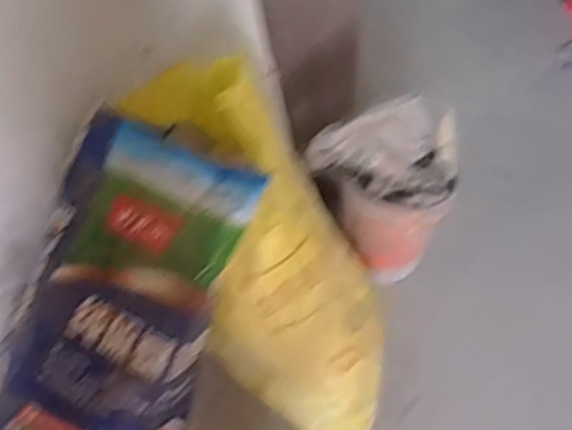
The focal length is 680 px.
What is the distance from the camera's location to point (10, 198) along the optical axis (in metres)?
1.313

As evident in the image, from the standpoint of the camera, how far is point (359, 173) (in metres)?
1.809

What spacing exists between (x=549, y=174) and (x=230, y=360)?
5.571 feet

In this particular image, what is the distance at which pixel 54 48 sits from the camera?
1.357 metres

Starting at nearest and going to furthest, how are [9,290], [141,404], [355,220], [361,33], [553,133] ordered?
[141,404], [9,290], [355,220], [361,33], [553,133]

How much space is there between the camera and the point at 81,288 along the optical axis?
116.7cm

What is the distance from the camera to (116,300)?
115.9 cm

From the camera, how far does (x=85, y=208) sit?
117.0 cm

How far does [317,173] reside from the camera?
1.818 meters

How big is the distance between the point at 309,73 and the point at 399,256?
2.412 ft

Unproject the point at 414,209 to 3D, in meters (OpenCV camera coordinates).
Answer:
(0.331, -0.013, 1.819)

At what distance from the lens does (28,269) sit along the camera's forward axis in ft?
4.390

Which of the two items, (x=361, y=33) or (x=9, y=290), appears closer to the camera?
(x=9, y=290)

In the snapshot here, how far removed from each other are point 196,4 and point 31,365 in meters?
0.864

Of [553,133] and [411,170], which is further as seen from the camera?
[553,133]

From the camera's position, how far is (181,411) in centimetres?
123.0

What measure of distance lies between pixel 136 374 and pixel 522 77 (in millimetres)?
2103

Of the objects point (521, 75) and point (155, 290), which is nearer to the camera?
point (155, 290)

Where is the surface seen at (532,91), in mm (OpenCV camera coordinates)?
(924, -467, 2688)

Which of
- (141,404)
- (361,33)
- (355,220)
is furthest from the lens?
(361,33)

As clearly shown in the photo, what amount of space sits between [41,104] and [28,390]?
1.881 ft

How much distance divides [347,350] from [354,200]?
1.609ft

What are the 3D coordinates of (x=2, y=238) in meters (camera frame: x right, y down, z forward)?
(-0.572, 0.047, 1.309)
